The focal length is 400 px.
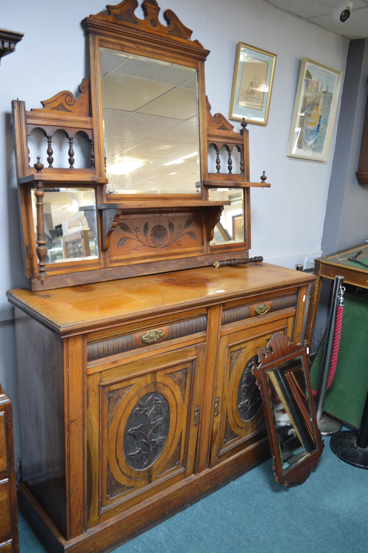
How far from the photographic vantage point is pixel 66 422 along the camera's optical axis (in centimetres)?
142

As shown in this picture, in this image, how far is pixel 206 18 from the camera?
218 cm

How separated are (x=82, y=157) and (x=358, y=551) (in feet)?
7.13

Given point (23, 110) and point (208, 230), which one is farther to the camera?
point (208, 230)

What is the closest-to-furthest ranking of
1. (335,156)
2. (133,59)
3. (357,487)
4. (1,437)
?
(1,437) → (133,59) → (357,487) → (335,156)

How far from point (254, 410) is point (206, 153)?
56.9 inches

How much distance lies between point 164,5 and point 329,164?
72.3 inches

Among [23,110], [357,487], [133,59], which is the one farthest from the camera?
[357,487]

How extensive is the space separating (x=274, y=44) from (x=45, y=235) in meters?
1.97

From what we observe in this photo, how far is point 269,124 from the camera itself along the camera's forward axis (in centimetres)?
267

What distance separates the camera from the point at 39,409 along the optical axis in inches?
63.7

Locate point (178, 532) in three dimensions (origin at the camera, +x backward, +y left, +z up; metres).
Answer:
(-1.81, 0.03, -1.17)

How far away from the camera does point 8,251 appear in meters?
1.74

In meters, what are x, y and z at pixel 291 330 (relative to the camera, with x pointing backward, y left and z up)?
(-2.28, -0.61, -0.31)

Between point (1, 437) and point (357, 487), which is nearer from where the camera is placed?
point (1, 437)

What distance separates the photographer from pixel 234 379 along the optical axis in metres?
2.02

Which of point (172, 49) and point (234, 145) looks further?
point (234, 145)

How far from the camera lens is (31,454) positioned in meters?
1.77

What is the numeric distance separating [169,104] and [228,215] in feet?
2.37

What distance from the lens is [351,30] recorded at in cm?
283

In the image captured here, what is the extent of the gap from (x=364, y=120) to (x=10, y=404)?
3.19 m

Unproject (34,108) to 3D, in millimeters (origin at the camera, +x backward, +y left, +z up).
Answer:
(-1682, 636, 716)

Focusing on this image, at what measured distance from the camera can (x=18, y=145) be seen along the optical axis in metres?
1.57
